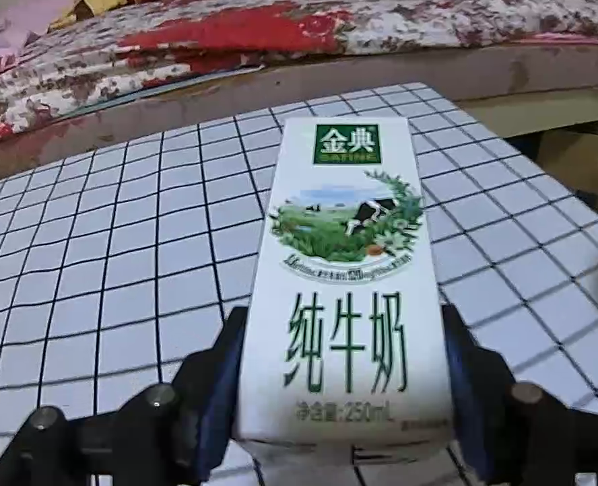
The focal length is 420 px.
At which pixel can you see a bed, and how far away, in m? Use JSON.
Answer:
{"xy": [287, 38], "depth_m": 0.514}

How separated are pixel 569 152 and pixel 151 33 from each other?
96.5 cm

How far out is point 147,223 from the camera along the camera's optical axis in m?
0.339

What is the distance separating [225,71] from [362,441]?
52.1 centimetres

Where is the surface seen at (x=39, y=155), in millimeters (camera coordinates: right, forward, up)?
(-369, 489, 113)

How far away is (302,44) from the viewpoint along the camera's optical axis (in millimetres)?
511

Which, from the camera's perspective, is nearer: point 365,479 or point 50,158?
point 365,479

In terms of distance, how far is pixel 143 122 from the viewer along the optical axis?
0.509 m

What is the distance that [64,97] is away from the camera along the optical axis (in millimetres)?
470

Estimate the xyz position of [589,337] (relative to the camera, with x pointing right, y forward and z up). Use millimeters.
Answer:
(173, 200, -62)

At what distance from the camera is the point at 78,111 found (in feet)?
1.569

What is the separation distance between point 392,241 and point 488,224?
0.681 feet

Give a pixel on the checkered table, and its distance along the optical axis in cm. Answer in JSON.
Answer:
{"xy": [18, 254], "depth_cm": 32.4}

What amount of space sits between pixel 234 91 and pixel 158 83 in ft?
0.342

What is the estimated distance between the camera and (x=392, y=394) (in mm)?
89

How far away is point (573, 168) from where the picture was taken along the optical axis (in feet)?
2.876

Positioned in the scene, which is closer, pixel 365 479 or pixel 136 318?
pixel 365 479

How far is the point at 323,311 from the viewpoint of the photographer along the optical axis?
10.5cm

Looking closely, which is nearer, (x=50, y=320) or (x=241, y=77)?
(x=50, y=320)
